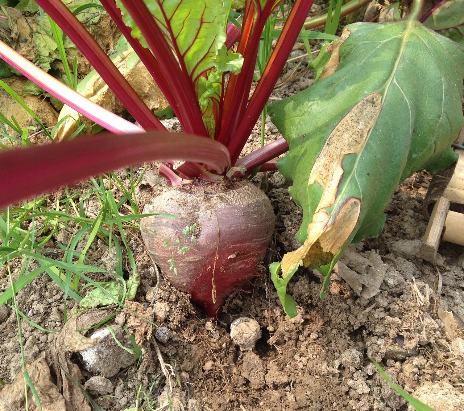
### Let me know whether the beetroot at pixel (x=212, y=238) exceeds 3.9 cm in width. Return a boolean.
True

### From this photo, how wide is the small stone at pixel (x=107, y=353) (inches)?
Around 1.3 in across.

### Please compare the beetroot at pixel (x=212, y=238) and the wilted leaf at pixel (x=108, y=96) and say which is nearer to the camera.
The beetroot sits closer.

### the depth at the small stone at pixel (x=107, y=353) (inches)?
Looks like 14.9 in.

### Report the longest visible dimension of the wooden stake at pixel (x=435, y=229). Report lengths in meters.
Maybe 0.051 m.

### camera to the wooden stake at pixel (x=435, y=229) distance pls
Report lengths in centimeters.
Depth: 43.0 cm.

